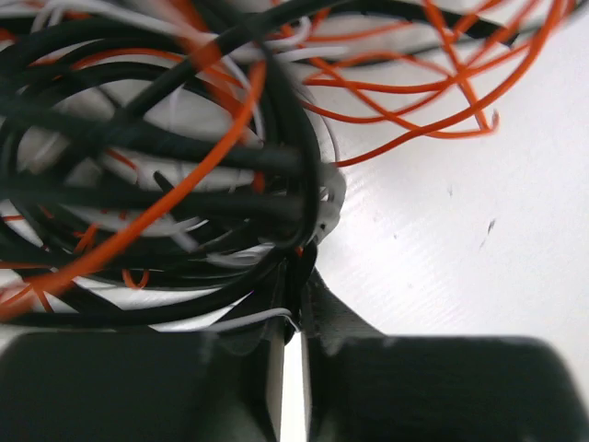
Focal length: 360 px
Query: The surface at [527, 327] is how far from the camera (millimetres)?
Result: 221 millimetres
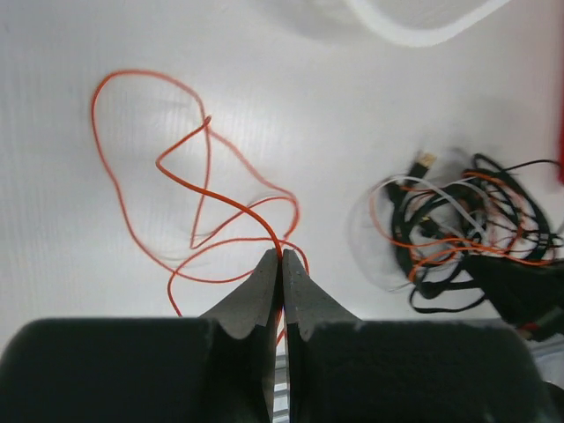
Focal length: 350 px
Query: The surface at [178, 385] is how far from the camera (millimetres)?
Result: 30 millimetres
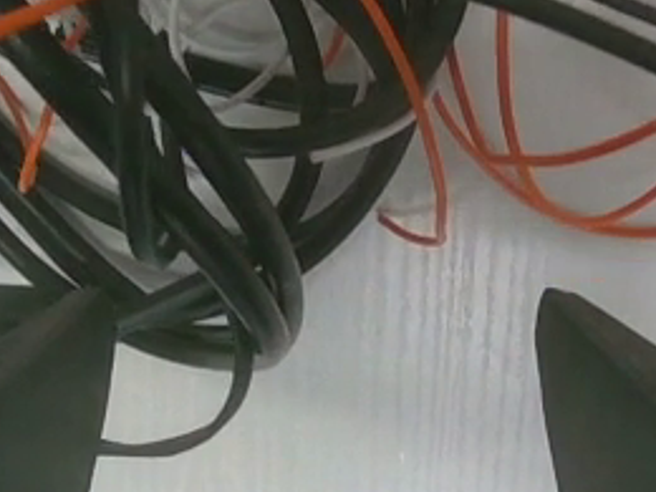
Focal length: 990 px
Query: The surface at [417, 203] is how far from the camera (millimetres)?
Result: 209 millimetres
